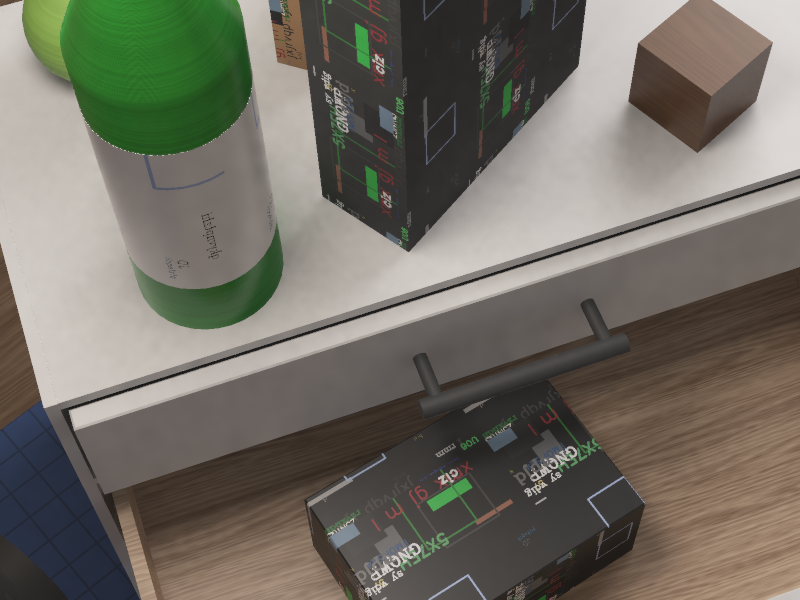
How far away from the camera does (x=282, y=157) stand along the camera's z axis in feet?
2.722

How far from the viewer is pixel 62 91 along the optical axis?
2.808 feet

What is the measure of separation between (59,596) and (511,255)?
44.9cm

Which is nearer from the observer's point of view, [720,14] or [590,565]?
[720,14]

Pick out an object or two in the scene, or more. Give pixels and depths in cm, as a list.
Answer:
- cube [698, 71]: 79.0 cm

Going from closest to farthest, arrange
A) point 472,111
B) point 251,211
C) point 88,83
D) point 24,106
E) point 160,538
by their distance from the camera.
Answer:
1. point 88,83
2. point 251,211
3. point 472,111
4. point 24,106
5. point 160,538

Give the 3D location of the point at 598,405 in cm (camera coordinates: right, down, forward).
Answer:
(12.3, 6.5, 95.0)

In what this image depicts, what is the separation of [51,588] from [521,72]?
50.3 cm

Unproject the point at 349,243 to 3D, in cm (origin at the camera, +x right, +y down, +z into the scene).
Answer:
(-2.6, -2.9, 80.1)

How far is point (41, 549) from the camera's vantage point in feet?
3.982

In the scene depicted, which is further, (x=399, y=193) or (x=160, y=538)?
(x=160, y=538)

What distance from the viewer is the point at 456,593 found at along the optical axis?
818mm

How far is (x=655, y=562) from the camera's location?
89.8 cm

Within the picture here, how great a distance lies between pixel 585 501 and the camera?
842mm

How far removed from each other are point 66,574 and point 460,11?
2.248 ft

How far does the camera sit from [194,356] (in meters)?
0.769

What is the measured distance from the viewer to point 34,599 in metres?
1.037

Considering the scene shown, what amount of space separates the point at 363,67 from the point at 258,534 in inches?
13.30
